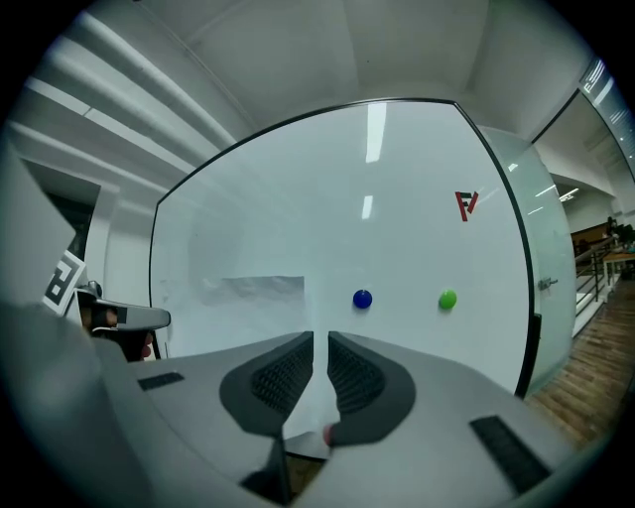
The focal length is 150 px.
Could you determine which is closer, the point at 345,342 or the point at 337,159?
the point at 345,342

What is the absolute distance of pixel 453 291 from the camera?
0.190 meters

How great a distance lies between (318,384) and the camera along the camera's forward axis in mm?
222

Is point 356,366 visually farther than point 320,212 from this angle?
No

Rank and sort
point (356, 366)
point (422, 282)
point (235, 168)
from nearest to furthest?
point (356, 366)
point (422, 282)
point (235, 168)

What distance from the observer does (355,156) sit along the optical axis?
262 mm

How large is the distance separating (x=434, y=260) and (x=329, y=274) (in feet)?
0.565

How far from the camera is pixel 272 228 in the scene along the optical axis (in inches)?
11.14

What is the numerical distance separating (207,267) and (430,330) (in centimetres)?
47.5

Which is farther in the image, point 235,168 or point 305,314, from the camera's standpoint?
point 235,168

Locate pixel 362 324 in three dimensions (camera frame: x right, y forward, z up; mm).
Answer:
(69, 220, -110)

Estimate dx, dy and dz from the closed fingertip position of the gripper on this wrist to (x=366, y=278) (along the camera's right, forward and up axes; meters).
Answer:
(0.082, 0.123, 0.017)

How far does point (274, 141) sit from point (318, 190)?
21.1 cm

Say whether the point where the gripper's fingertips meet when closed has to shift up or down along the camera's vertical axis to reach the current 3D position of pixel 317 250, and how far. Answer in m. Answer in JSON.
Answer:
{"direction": "up", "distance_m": 0.061}

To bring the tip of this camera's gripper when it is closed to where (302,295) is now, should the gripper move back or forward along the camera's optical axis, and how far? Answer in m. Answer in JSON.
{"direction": "forward", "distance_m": 0.144}

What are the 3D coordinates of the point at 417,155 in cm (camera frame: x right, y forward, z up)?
(19.3, 23.1, 19.7)

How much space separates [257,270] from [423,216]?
31.5 cm

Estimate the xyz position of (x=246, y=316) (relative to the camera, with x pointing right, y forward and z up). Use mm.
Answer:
(-146, 273, -122)

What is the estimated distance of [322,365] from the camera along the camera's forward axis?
8.85 inches

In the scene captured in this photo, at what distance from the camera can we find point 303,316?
0.246 metres

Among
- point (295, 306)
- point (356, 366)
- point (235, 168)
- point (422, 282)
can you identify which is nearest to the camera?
point (356, 366)

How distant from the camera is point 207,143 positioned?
566 mm

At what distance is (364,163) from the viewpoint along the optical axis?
255mm

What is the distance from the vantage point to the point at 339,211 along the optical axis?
0.833ft

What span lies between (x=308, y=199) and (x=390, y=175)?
0.526ft

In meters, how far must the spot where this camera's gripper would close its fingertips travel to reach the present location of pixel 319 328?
0.147

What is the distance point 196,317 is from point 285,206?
364 mm
